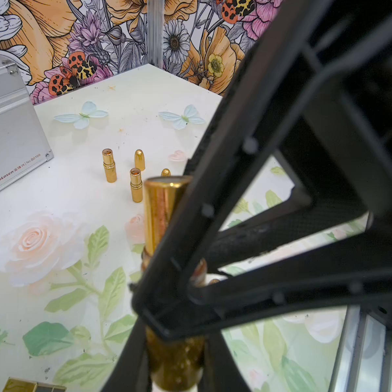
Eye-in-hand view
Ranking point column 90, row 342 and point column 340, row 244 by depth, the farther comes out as point column 90, row 342.
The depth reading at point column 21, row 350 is 9.0 in.
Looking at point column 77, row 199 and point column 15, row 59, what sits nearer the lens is point column 77, row 199.
